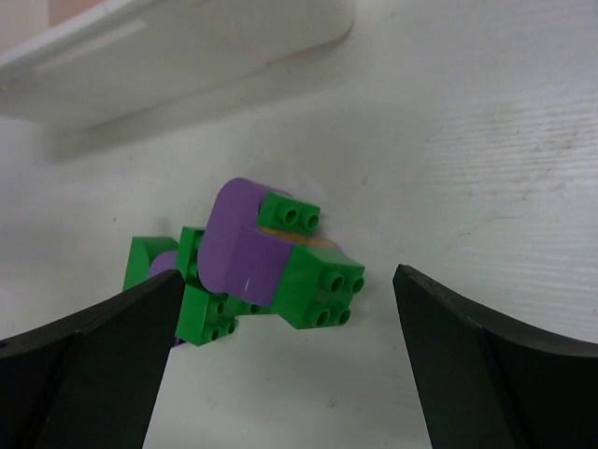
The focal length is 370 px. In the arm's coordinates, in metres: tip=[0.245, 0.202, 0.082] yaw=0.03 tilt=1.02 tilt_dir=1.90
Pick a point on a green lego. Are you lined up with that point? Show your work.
Green lego: at (322, 285)
Going straight down, the gripper lands at: (299, 273)
Error right in the image ≈ 0.010 m
Error up in the image ≈ -0.005 m
Image right, in the arm's axes = (cos(yaw), sin(yaw)) = (cos(0.03), sin(0.03)) = (1.000, 0.030)
Image up, in the arm's axes = (-sin(yaw), cos(yaw)) = (-0.030, 1.000)
Move = error right × image right + error up × image up = 0.010 × (1.000, 0.030) + (-0.005) × (-0.030, 1.000) = (0.010, -0.005) m
Target = tip + move = (0.245, 0.202) + (0.010, -0.005) = (0.255, 0.197) m
Distance to move = √(0.010² + (-0.005)²) = 0.011 m
Lined up (within 0.02 m)? 0.011 < 0.02, so yes
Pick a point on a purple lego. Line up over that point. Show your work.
Purple lego: at (244, 247)
Going straight down, the gripper lands at: (299, 273)
Error right in the image ≈ -0.025 m
Error up in the image ≈ 0.012 m
Image right, in the arm's axes = (cos(yaw), sin(yaw)) = (cos(0.03), sin(0.03)) = (1.000, 0.030)
Image up, in the arm's axes = (-sin(yaw), cos(yaw)) = (-0.030, 1.000)
Move = error right × image right + error up × image up = -0.025 × (1.000, 0.030) + 0.012 × (-0.030, 1.000) = (-0.025, 0.011) m
Target = tip + move = (0.245, 0.202) + (-0.025, 0.011) = (0.220, 0.213) m
Distance to move = √((-0.025)² + 0.011²) = 0.027 m
Already lined up (within 0.02 m)? 0.027 ≥ 0.02, so no
